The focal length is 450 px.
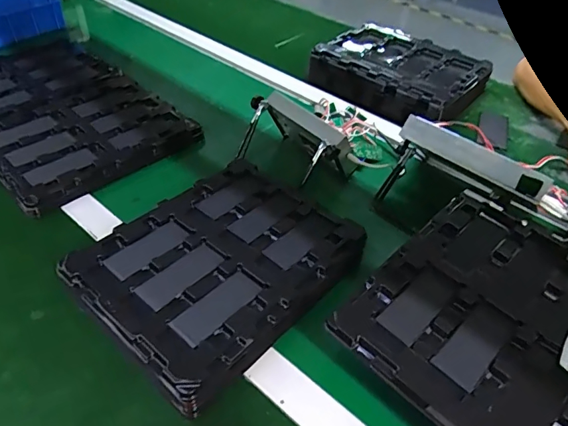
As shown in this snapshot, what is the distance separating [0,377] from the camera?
415 millimetres

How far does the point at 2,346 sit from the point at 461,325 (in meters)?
0.442

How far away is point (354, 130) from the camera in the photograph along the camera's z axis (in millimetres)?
698

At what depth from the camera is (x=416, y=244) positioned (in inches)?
18.84

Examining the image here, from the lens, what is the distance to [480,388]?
1.205ft

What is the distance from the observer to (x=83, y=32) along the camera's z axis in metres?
1.137

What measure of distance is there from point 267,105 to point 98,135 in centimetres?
26.0

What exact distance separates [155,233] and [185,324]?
5.31 inches

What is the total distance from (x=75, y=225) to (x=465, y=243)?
464 millimetres

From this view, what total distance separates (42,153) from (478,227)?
1.918 feet

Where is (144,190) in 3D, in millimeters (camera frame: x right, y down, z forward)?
(-198, -32, 632)

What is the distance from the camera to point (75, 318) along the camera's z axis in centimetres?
46.2

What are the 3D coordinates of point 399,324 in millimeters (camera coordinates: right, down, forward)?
(106, 101, 406)

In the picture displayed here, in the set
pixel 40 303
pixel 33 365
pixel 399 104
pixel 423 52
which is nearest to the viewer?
pixel 33 365

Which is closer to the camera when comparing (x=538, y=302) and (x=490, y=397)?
(x=490, y=397)

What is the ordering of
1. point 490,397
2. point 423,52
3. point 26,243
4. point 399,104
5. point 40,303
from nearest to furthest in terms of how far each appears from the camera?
point 490,397 → point 40,303 → point 26,243 → point 399,104 → point 423,52

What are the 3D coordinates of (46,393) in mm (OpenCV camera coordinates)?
(-215, 164, 404)

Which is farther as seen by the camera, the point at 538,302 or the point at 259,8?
the point at 259,8

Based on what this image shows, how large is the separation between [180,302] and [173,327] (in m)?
0.031

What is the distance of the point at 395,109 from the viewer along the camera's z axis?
2.583 feet

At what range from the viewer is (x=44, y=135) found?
665 mm

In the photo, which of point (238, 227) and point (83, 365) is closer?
point (83, 365)

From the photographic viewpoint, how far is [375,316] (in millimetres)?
410
